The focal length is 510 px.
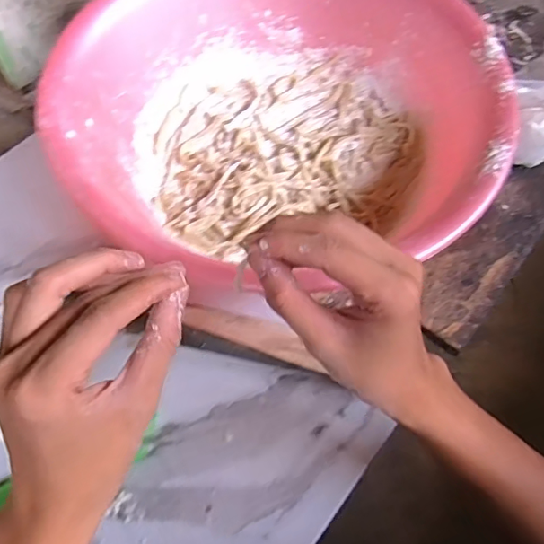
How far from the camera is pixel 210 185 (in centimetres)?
52.9

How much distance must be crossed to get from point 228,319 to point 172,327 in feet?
0.547

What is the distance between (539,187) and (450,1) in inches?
8.44

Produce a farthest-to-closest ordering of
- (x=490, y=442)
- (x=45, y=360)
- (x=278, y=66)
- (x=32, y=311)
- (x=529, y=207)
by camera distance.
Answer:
(x=278, y=66), (x=529, y=207), (x=490, y=442), (x=32, y=311), (x=45, y=360)

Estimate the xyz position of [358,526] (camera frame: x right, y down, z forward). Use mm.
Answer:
(183, 535, 1092)

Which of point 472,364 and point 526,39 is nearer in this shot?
point 526,39

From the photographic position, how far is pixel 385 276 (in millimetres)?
257

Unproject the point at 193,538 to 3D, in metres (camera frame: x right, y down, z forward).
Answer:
(-0.056, 0.191, 0.380)

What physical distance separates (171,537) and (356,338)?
0.223 metres

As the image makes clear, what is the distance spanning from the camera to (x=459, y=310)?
469mm

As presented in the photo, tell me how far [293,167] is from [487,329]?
0.990 m

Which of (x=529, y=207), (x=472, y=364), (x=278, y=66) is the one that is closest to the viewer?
(x=529, y=207)

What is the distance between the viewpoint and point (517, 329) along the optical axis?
1306mm

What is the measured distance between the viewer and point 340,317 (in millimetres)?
283

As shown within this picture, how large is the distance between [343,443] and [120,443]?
0.205 m

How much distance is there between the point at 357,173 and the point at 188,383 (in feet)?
0.902

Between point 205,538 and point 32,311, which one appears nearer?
point 32,311

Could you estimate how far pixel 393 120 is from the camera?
56.4 centimetres

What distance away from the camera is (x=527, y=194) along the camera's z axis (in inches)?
21.01

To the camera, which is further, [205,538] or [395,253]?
[205,538]

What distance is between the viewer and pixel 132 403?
0.835 ft

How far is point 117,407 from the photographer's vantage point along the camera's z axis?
250 mm

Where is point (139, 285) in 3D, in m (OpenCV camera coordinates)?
(-0.063, 0.007, 0.251)
